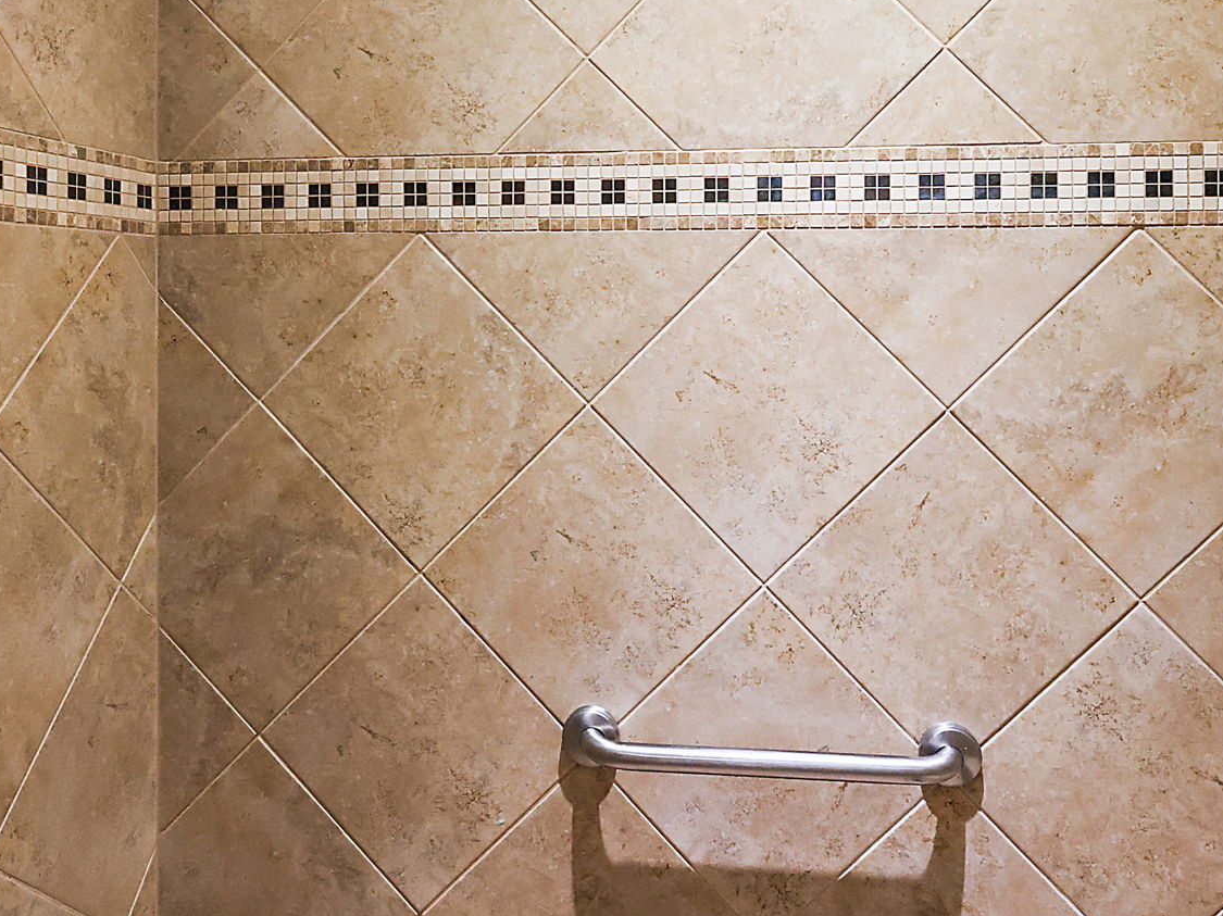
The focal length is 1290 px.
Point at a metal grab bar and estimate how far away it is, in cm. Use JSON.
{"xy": [736, 760], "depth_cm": 138.7}
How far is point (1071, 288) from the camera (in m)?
1.429
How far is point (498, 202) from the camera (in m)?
1.513
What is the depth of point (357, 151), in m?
1.538
